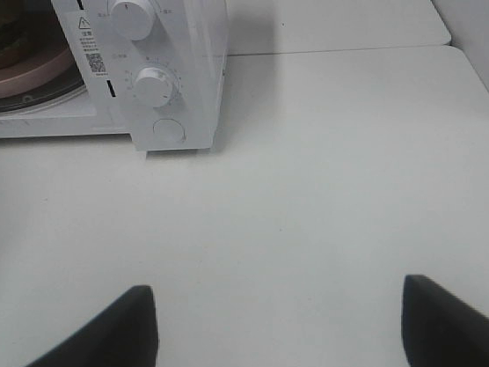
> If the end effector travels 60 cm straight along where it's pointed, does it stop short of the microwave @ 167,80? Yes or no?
No.
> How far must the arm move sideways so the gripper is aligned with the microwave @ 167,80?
9.8 cm left.
